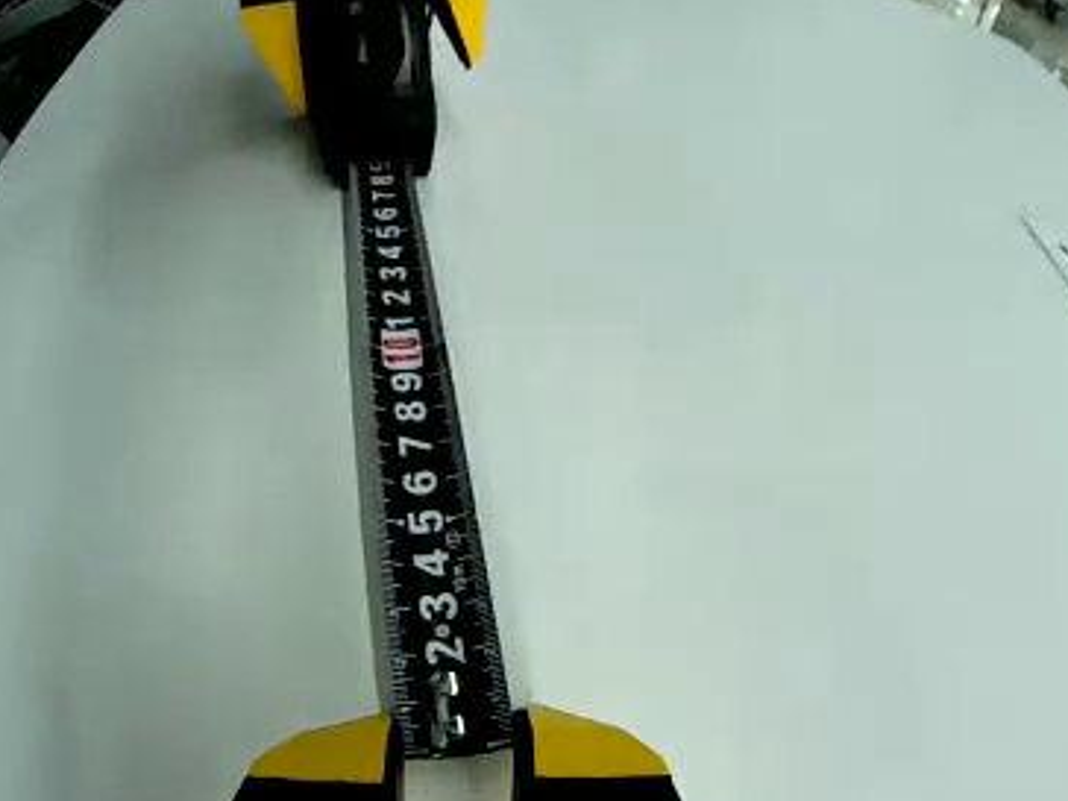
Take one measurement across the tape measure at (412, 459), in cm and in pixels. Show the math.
Real size ≈ 2.4 cm
Edge pixels: (366, 466), (465, 452)
Size in pixels = √((465 − 366)² + (466 − 452)²) = 100 px
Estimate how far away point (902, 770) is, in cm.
10.7
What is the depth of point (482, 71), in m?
0.26
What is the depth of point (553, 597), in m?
0.14
